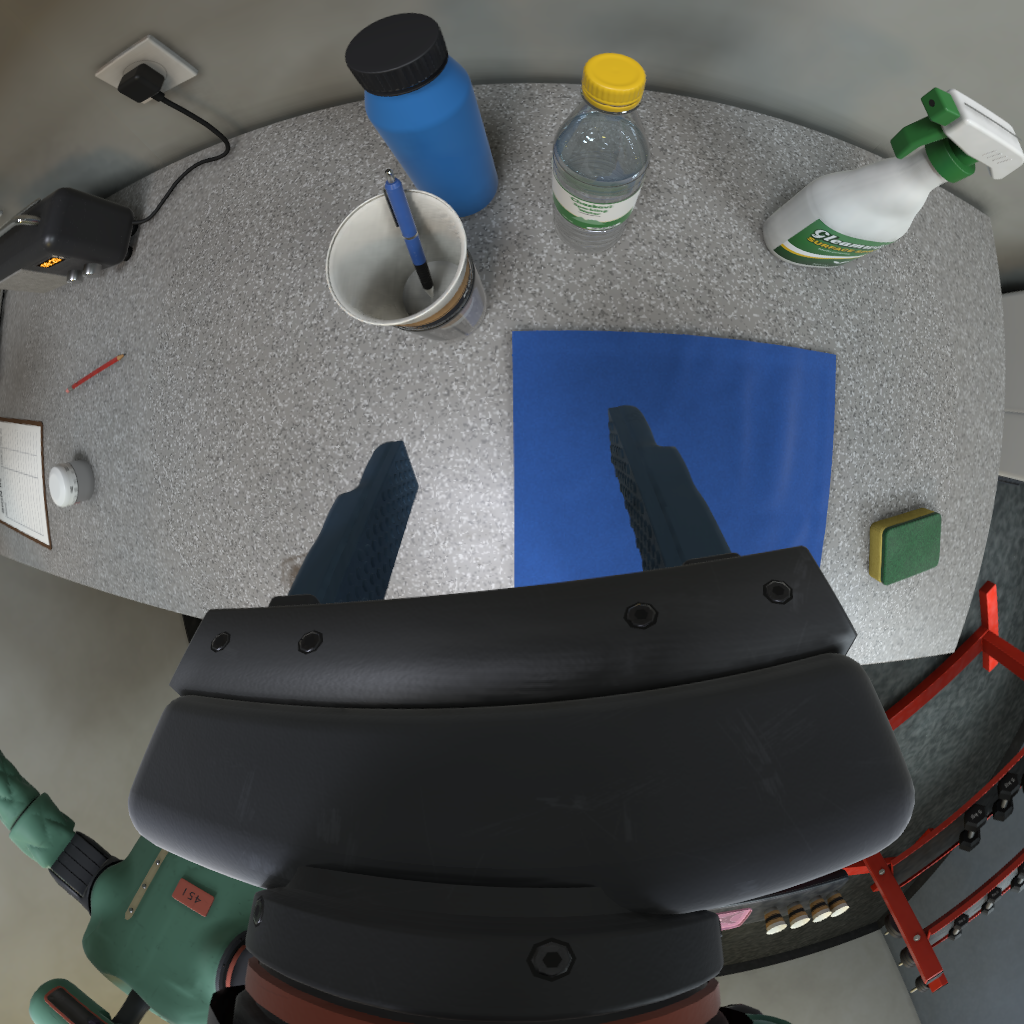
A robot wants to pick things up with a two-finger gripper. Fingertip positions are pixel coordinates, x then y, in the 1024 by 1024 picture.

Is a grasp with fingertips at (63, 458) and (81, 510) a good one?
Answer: Yes

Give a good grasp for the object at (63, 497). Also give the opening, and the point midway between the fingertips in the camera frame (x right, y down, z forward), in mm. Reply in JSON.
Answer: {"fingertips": [[68, 454], [77, 510]], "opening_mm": 82, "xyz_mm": [-631, -42, 433]}

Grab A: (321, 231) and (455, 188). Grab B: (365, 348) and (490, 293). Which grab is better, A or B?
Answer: A

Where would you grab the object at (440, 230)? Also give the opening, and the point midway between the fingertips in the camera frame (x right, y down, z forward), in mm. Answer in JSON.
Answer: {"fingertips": [[318, 252], [447, 190]], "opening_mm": 90, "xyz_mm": [-81, -179, 232]}

